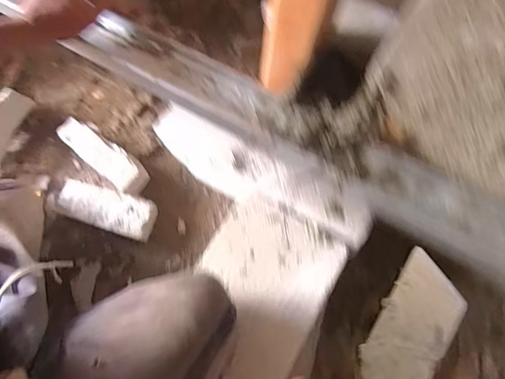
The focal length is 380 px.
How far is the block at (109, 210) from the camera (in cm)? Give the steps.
Endpoints: (49, 190), (154, 224)
Physical size ≈ 22.4 cm
Size in the image = sqrt((154 - 49)^2 + (224 - 190)^2) = 110 px
Distance = focal length * physical size / size in the image = 380 * 22.4 / 110 = 77.4 cm
